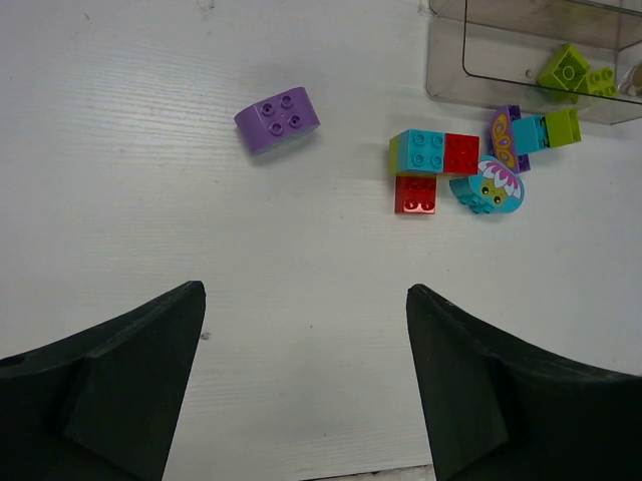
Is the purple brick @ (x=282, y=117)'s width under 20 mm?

No.

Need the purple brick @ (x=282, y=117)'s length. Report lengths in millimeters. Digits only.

59

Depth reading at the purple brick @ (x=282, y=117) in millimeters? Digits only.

298

